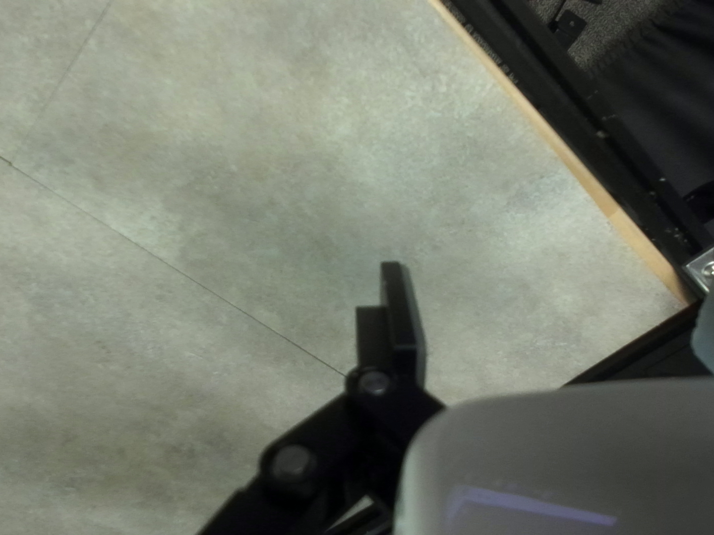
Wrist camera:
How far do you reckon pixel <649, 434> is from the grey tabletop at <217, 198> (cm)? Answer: 20.6 cm.
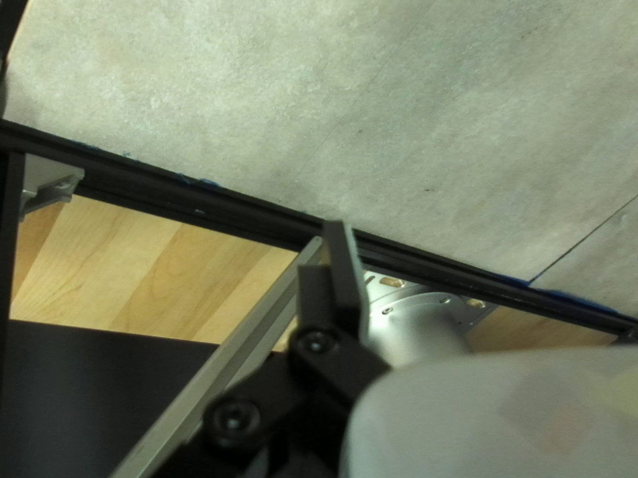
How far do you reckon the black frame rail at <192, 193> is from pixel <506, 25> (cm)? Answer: 19.6 cm.
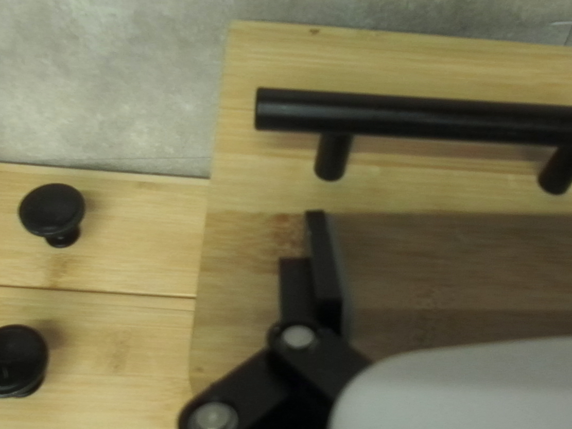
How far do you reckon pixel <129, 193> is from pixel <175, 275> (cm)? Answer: 6.0 cm.
